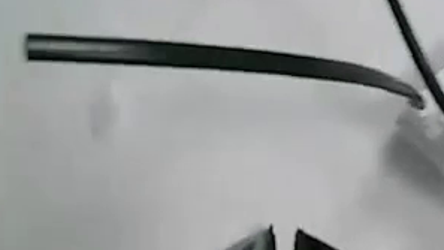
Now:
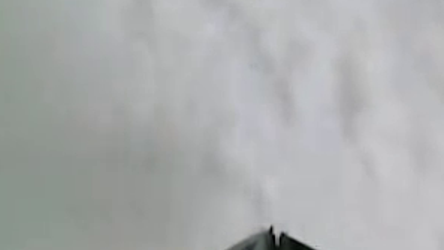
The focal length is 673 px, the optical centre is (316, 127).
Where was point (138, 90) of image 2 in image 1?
out of view
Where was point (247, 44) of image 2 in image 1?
out of view
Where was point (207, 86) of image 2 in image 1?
out of view
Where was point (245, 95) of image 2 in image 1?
out of view
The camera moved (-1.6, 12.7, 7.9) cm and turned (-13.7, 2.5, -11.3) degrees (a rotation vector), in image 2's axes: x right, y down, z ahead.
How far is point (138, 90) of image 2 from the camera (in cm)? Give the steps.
In image 1: out of view, so can't triangulate
Depth ≈ 19.7 cm
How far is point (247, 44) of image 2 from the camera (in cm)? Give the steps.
In image 1: out of view, so can't triangulate
Depth ≈ 19.3 cm
